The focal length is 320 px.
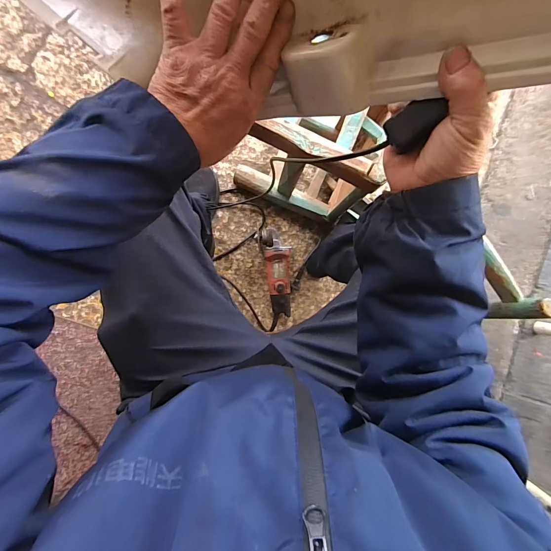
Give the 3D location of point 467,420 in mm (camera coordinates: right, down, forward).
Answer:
(162, 123, 269)

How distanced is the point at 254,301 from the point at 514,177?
0.878 m

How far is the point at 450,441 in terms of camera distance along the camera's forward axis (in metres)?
0.252

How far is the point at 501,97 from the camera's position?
103.0 centimetres

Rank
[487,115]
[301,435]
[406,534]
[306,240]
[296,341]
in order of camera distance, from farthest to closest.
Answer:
[306,240] → [296,341] → [487,115] → [301,435] → [406,534]

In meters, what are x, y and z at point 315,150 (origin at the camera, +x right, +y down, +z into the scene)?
(0.070, -0.220, 0.562)

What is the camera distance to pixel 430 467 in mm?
223

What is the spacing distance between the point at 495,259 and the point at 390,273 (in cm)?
44.9

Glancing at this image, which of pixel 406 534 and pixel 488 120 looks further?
pixel 488 120

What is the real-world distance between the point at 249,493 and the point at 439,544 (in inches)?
4.52

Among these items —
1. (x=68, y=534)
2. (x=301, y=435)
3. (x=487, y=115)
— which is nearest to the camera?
(x=68, y=534)

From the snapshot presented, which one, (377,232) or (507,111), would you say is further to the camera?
(507,111)

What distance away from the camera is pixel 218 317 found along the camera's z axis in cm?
46.3

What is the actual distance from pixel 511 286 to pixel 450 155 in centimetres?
49.9

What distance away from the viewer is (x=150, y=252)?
1.360 feet

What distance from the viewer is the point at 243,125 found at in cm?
28.3

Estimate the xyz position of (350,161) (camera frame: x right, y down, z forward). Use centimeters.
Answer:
(12.9, -19.7, 54.8)

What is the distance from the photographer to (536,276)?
0.946m

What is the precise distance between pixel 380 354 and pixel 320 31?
0.288 metres

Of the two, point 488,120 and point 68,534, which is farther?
point 488,120

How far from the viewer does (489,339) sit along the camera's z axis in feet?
3.202

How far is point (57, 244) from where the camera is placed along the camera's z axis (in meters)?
0.213
